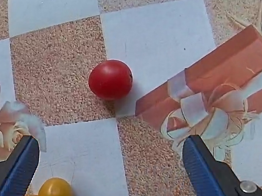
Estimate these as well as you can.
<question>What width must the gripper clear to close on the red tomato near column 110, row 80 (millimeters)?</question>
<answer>Approximately 24 millimeters.</answer>
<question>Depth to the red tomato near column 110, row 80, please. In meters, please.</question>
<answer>Roughly 0.124 meters from the viewpoint.</answer>
